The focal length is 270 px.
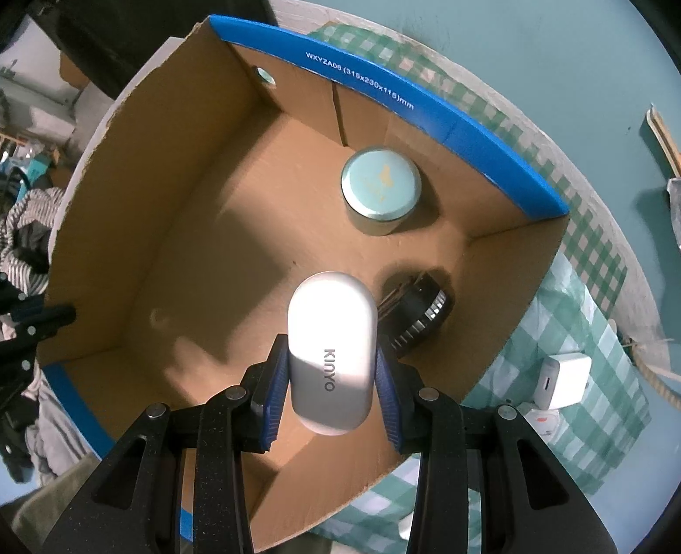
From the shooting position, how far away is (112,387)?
0.17 meters

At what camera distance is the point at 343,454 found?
13.5 centimetres

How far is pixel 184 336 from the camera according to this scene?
20.9 cm

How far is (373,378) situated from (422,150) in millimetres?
114

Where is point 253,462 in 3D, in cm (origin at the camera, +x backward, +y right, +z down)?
(-20.8, -8.3, 18.2)

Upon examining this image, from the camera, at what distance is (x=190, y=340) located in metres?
0.21

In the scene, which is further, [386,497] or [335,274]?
[386,497]

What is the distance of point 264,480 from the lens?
0.20 metres

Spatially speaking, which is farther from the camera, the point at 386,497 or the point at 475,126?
the point at 386,497

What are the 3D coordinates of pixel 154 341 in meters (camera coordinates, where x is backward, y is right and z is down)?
(-0.211, -0.180, 0.063)

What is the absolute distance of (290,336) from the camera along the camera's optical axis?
104mm

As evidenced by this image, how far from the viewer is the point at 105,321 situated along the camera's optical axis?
7.09 inches

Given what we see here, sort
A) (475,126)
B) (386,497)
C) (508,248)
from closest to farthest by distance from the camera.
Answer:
(475,126)
(508,248)
(386,497)

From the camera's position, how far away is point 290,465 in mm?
193

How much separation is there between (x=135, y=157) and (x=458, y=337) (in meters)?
0.22

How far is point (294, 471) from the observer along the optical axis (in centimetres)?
17.7

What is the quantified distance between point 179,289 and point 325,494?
0.651 feet

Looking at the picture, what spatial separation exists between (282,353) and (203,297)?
14.1 centimetres

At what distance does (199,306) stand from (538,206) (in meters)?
0.24

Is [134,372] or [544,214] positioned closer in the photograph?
[544,214]

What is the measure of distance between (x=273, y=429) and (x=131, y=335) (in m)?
0.24

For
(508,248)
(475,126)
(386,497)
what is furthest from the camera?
(386,497)

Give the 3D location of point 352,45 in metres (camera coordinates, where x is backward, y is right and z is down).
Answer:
(-0.509, 0.037, -0.602)
